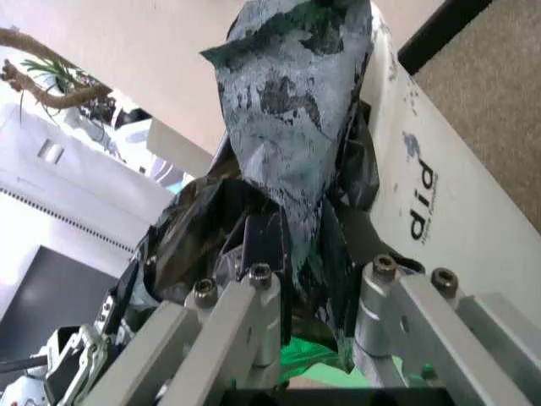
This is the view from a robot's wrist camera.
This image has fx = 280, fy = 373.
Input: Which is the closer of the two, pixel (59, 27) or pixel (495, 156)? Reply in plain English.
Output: Looks like pixel (495, 156).
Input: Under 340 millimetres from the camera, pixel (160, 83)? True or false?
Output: False.
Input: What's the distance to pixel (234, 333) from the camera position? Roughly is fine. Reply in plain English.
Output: Approximately 67 millimetres.
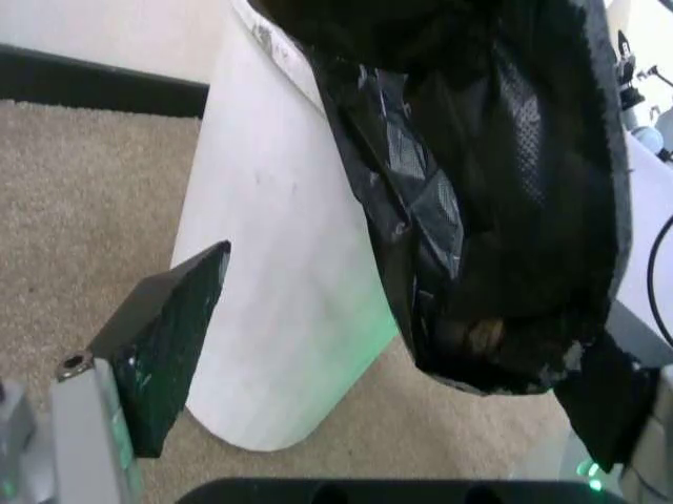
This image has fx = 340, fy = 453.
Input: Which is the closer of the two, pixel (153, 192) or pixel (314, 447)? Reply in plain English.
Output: Looks like pixel (314, 447).
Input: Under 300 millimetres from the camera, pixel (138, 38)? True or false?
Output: False.
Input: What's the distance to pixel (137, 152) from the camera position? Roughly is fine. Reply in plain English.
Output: Approximately 490 millimetres.
